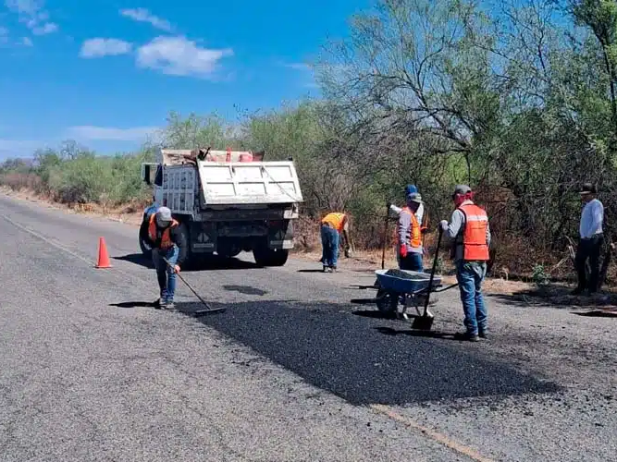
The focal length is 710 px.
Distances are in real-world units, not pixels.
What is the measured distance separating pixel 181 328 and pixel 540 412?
14.5 ft

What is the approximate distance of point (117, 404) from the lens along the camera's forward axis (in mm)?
5336

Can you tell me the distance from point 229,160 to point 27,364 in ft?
30.8

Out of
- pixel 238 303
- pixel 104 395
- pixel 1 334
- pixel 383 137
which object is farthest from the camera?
pixel 383 137

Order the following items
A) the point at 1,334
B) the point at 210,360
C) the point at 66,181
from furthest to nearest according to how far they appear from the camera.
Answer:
1. the point at 66,181
2. the point at 1,334
3. the point at 210,360

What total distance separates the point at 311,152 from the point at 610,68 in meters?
10.3

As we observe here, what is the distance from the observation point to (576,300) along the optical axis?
10379mm

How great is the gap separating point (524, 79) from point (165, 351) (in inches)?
324

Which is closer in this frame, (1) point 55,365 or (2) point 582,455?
(2) point 582,455

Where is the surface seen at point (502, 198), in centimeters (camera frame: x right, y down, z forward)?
(376, -64, 1369)

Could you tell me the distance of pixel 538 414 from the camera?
5.06 meters

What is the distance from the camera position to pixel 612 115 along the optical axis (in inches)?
414

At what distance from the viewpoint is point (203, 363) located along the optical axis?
657 cm

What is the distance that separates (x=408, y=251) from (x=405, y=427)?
4878 mm

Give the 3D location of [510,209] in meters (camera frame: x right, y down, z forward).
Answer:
(3.83, -0.41, 13.44)

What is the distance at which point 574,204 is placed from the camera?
12115mm

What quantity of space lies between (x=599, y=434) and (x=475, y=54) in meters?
10.1

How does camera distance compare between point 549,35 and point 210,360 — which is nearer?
point 210,360

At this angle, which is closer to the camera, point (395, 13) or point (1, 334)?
point (1, 334)

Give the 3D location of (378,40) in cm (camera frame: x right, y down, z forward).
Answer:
(153, -415, 1543)

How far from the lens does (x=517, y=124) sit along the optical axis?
12160mm

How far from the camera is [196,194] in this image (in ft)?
45.5

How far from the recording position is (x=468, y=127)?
13.9 meters
